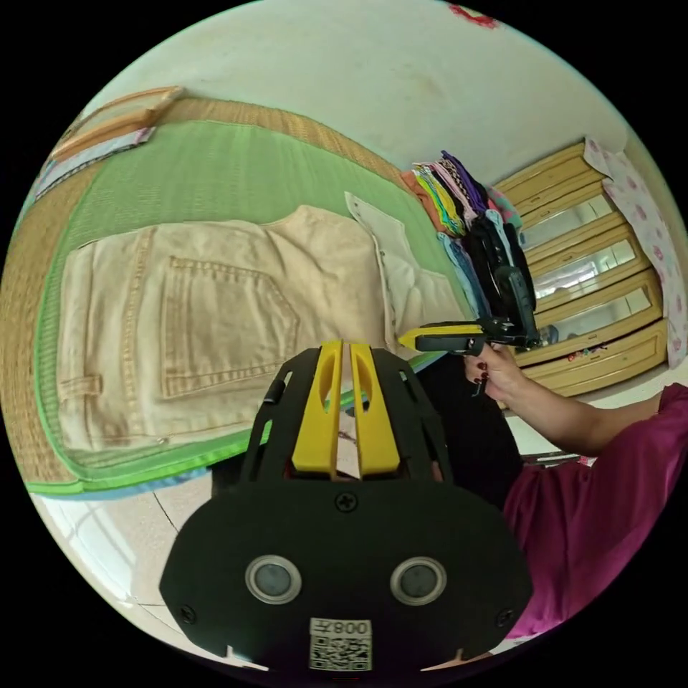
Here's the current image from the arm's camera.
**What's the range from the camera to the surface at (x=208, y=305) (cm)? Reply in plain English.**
From the viewpoint of this photo, the surface at (x=208, y=305) is 28.6 centimetres away.

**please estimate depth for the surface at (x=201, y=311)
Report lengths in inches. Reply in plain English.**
In camera coordinates, the surface at (x=201, y=311) has a depth of 10.8 inches.

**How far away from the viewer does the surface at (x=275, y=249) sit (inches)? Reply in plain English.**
The surface at (x=275, y=249) sits 15.8 inches from the camera.

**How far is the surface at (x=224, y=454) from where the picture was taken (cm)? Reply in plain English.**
The surface at (x=224, y=454) lies at roughly 26.6 centimetres from the camera.

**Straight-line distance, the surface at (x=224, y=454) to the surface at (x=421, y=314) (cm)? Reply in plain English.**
The surface at (x=224, y=454) and the surface at (x=421, y=314) sit about 69.8 centimetres from each other.

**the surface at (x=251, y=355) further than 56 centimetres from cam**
No.

